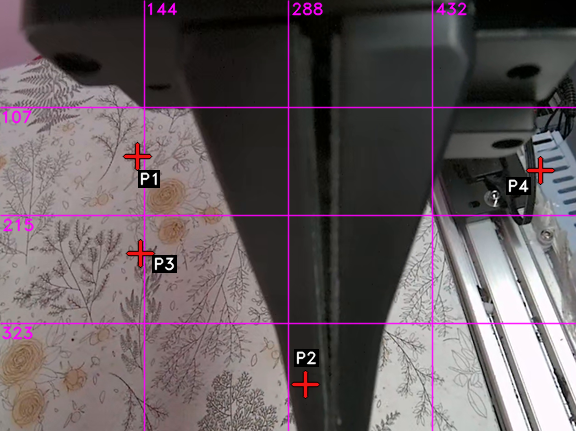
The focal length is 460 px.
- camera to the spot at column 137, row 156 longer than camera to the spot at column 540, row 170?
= Yes.
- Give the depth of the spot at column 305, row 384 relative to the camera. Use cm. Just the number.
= 8.0
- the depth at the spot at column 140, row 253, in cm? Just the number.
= 43.7
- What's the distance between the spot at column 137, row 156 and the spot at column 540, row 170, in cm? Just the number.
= 39.3
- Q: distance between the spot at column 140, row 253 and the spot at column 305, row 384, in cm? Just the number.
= 38.2
